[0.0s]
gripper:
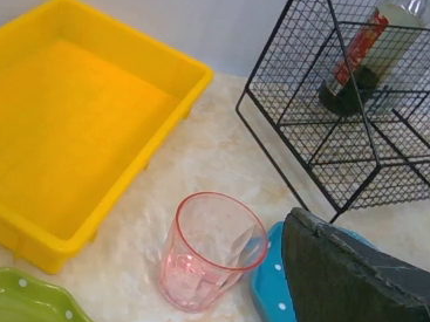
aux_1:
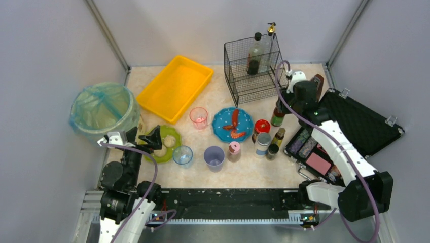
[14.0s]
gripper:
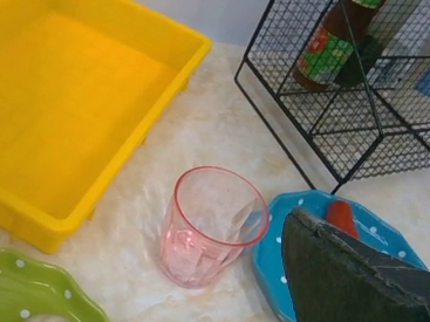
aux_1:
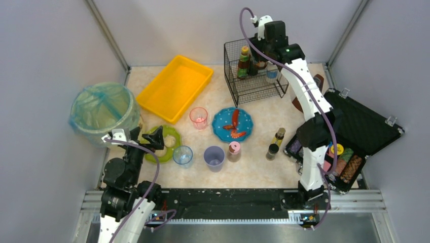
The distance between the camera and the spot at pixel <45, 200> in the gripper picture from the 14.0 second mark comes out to 47.0 centimeters.
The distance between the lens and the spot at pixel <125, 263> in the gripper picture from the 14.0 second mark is 46.1 centimeters.
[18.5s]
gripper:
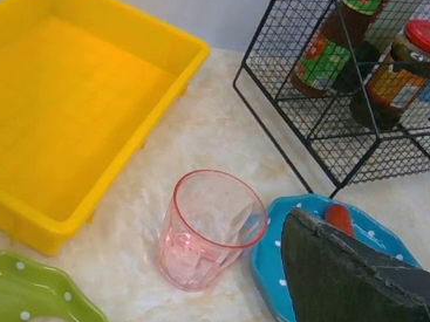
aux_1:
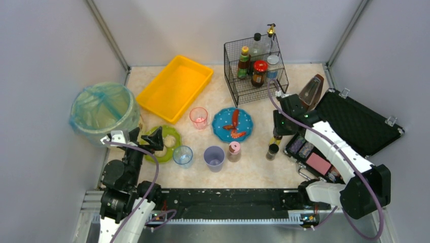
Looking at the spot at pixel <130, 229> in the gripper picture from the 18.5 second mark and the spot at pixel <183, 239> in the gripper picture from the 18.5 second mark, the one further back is the spot at pixel <130, 229> in the gripper picture from the 18.5 second mark.
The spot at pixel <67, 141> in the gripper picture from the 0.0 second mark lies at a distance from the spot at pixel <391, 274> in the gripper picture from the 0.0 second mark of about 51.4 centimeters.
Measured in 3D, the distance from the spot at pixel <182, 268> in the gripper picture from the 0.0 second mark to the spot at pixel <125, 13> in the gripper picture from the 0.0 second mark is 44.2 centimeters.
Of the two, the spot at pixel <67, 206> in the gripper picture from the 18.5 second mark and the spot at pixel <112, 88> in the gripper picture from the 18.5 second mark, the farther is the spot at pixel <112, 88> in the gripper picture from the 18.5 second mark.
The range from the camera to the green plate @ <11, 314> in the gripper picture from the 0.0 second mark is 39.3 centimeters.
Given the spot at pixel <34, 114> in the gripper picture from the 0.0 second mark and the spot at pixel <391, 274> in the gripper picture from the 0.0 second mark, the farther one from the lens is the spot at pixel <34, 114> in the gripper picture from the 0.0 second mark.
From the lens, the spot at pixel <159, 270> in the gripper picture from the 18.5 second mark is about 47.5 centimeters away.
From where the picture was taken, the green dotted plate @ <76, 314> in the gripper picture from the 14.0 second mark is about 39.7 centimeters away.
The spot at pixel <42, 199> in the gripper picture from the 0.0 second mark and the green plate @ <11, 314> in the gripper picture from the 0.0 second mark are 13.6 centimeters apart.
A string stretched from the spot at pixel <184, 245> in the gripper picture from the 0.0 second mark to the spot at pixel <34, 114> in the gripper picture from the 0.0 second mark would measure 28.3 centimeters.
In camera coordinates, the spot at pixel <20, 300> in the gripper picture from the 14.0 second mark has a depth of 38.8 centimeters.
